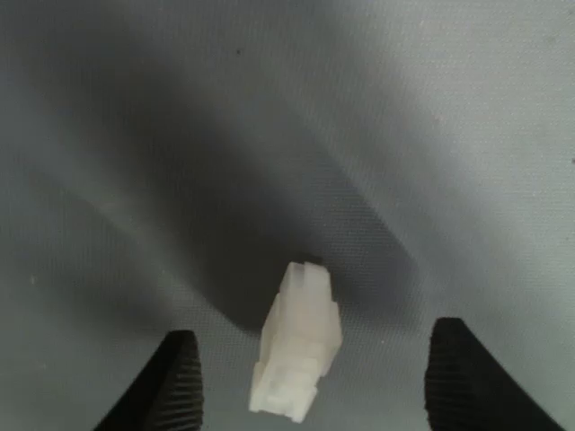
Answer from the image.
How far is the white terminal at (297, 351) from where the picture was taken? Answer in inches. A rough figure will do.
About 4 inches.

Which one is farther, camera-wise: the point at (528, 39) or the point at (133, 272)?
The point at (133, 272).

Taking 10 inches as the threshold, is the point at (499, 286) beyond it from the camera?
No.

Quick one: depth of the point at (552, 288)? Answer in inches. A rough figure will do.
About 5 inches.

